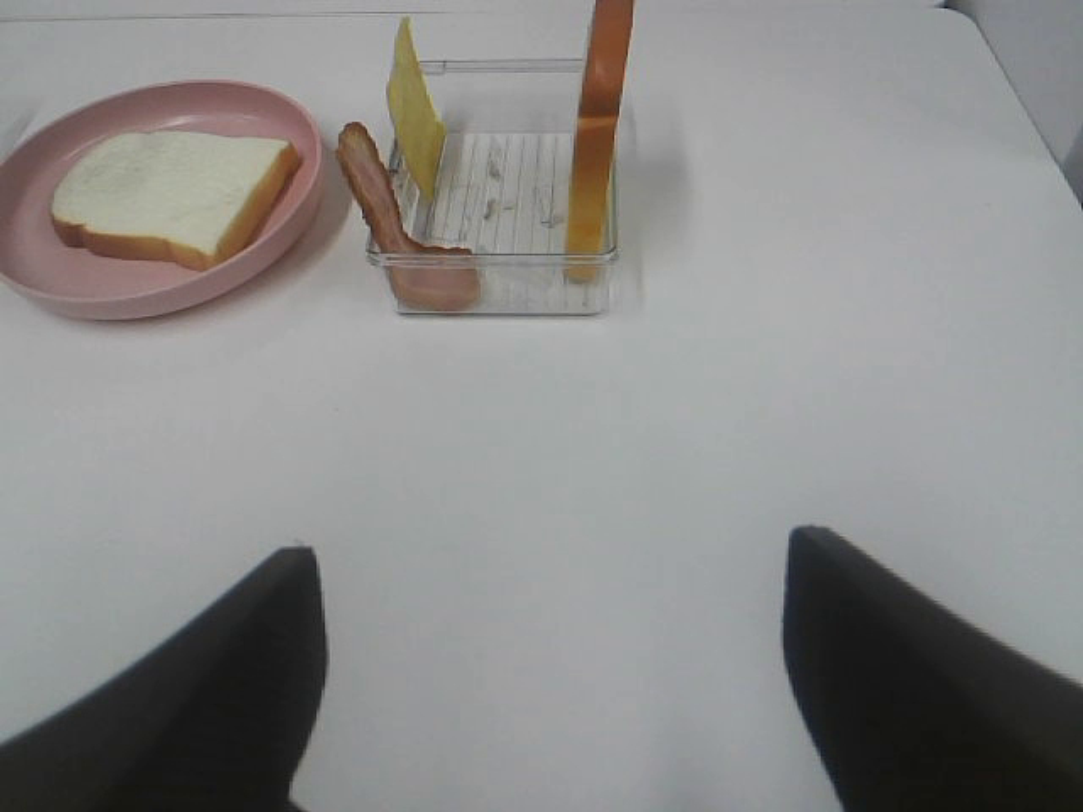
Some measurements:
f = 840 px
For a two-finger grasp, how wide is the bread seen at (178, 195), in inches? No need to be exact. 5 inches
